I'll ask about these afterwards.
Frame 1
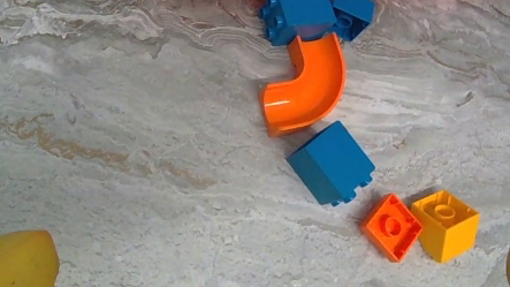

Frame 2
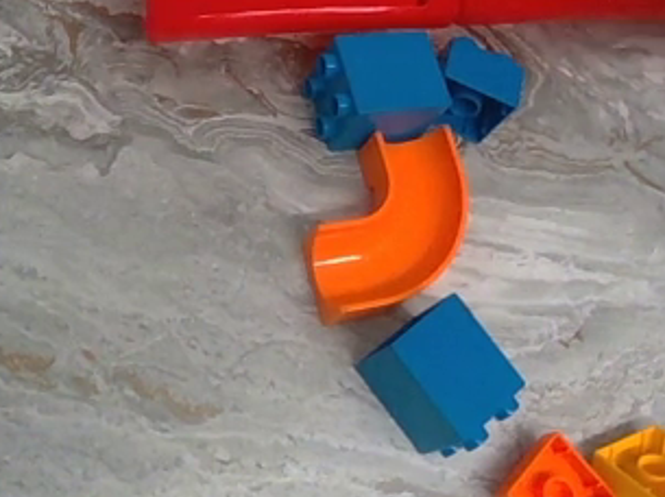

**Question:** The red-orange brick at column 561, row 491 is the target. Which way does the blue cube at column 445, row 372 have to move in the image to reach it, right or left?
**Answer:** right

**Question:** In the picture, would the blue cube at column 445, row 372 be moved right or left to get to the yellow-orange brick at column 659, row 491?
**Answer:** right

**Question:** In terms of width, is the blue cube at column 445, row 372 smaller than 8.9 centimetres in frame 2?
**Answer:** yep

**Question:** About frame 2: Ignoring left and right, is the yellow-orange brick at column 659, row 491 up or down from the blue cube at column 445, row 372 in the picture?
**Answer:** down

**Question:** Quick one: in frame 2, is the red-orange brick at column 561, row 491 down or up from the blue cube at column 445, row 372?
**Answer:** down

